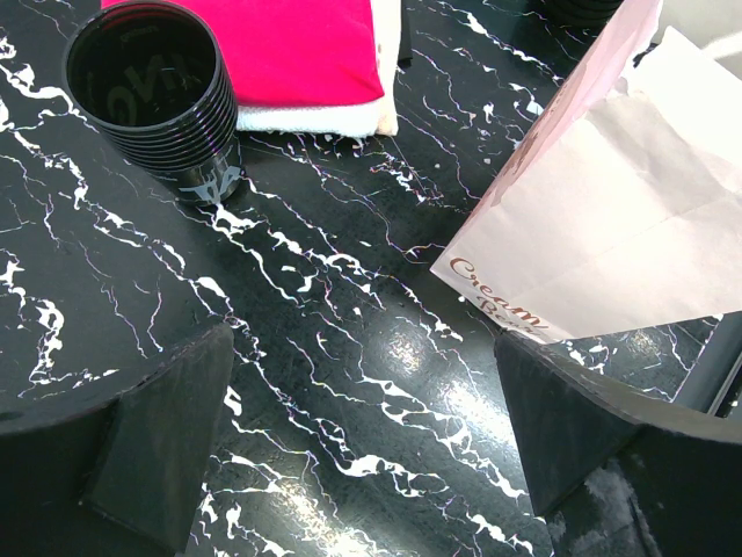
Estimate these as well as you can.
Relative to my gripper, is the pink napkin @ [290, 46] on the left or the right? My answer: left.
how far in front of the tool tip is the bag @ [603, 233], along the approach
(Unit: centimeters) 7.4 cm or so.
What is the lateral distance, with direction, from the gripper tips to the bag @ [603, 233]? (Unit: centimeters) Maybe 11.0 cm to the right.
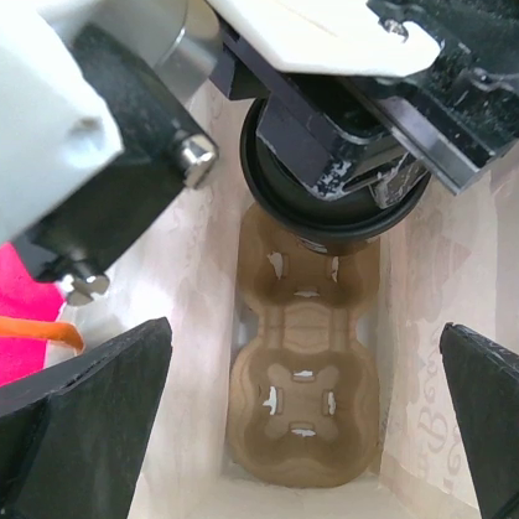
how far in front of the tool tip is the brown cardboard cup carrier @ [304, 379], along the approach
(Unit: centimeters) 9.4 cm or so.
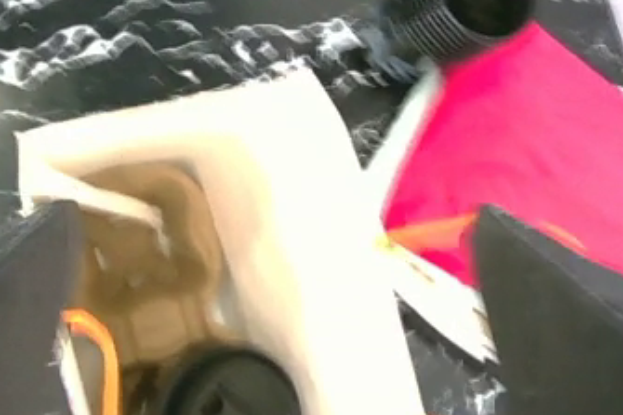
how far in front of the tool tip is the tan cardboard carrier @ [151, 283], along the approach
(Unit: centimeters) 15.5 cm or so.
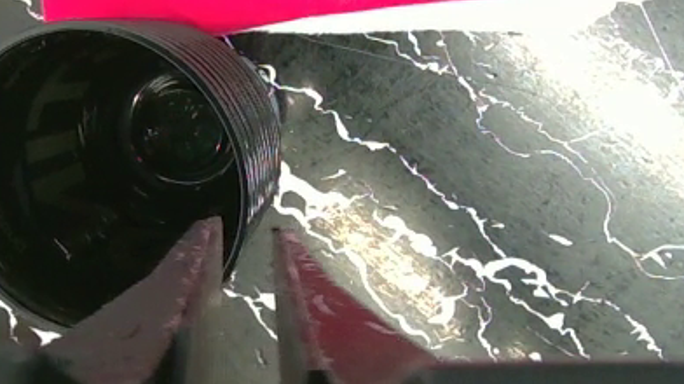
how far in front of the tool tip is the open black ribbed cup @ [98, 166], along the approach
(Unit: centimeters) 7.2 cm or so.
